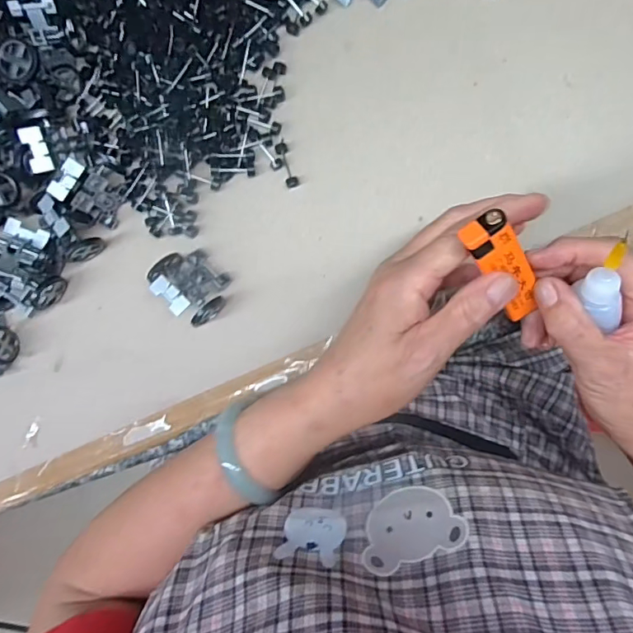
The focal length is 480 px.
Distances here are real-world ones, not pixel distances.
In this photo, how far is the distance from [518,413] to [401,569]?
20.9 cm

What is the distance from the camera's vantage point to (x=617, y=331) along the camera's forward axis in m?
0.247

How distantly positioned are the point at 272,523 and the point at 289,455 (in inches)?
1.40

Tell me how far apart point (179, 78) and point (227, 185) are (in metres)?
0.075

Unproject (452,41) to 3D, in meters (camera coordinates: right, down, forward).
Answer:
(0.092, -0.186, 0.311)

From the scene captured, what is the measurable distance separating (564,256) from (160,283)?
246 mm

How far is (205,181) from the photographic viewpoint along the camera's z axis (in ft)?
1.104

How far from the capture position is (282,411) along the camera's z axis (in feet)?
0.903

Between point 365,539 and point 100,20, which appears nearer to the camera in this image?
point 365,539

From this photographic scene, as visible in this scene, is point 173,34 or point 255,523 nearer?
point 255,523

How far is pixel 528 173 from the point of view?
12.10 inches

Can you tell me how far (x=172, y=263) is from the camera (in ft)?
1.102

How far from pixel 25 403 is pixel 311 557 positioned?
26.0cm

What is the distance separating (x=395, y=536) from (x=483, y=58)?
301 mm

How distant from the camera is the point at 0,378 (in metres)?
0.375

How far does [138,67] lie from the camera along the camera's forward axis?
1.046 ft

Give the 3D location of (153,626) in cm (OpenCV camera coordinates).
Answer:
(-7.6, 14.6, 23.6)

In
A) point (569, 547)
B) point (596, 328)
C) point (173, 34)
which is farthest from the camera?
point (173, 34)

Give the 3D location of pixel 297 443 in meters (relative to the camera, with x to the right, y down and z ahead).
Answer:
(-0.010, 0.069, 0.268)

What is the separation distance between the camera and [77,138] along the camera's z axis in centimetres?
34.1

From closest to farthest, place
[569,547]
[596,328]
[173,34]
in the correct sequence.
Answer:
1. [569,547]
2. [596,328]
3. [173,34]

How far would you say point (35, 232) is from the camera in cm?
35.4

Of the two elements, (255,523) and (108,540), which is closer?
(255,523)
